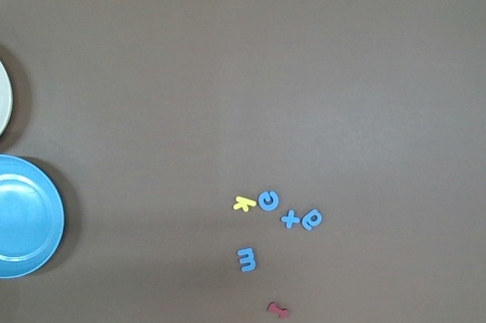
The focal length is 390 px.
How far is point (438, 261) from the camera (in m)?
0.632
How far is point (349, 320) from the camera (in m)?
0.642
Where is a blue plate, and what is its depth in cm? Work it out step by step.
Pixel: (5, 214)
Endpoints: (9, 156), (9, 278)
Apparent size = 278 − 156 = 122 px
Physical size ≈ 19.8 cm
Depth = focal length × physical size ÷ apparent size = 390 × 19.8 ÷ 122 = 63.3 cm
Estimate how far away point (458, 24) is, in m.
0.600
